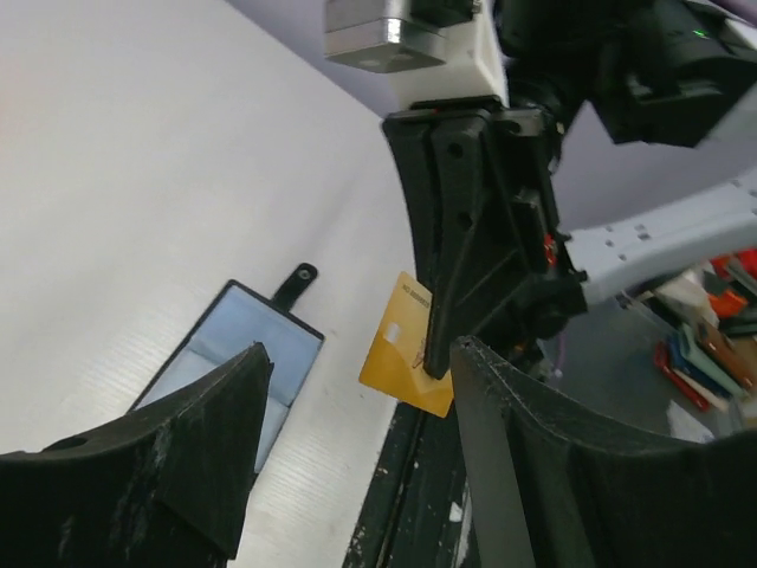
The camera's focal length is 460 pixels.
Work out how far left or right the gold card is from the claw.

12 mm right

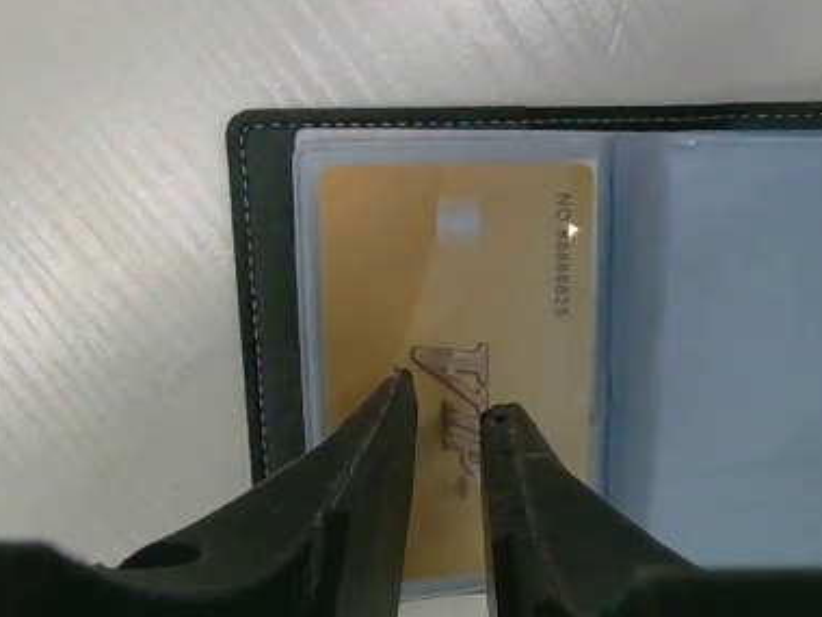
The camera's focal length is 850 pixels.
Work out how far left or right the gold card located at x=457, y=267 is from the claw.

2 mm right

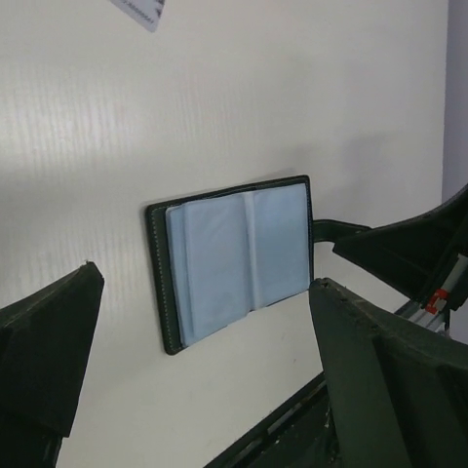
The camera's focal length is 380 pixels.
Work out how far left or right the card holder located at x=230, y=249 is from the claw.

13 mm right

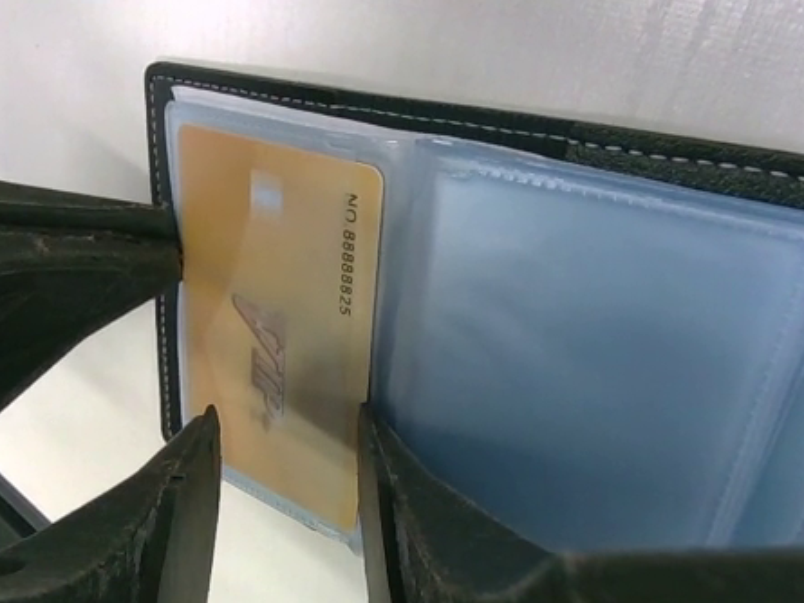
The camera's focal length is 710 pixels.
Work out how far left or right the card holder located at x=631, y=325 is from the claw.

55 mm right

